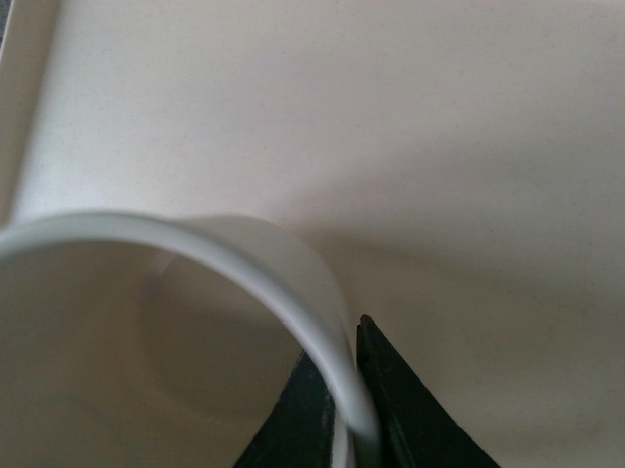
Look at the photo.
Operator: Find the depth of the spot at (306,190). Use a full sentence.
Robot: Looking through the camera, the spot at (306,190) is about 158mm away.
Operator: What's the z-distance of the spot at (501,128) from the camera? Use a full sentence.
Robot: The distance from the camera to the spot at (501,128) is 143mm.
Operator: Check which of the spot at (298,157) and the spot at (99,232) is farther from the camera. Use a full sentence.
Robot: Between the spot at (298,157) and the spot at (99,232), the greater distance from the camera belongs to the spot at (298,157).
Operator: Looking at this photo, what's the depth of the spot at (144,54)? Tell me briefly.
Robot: The spot at (144,54) is at a depth of 178mm.
